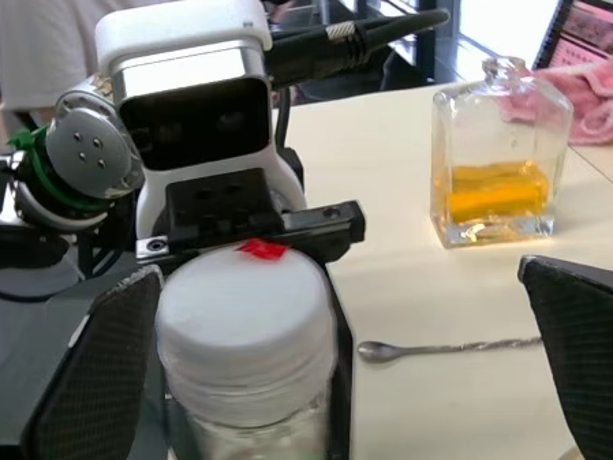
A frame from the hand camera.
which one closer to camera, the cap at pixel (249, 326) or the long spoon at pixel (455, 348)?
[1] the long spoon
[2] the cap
2
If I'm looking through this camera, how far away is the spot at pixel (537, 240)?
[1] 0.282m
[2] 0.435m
2
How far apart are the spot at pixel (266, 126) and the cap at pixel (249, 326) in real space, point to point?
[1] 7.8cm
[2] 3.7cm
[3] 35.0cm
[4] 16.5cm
1
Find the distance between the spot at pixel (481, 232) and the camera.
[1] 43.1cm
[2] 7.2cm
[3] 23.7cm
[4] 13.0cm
1
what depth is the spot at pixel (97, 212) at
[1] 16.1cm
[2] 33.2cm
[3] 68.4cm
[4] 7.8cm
2
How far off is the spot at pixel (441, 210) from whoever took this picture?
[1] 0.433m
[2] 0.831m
1
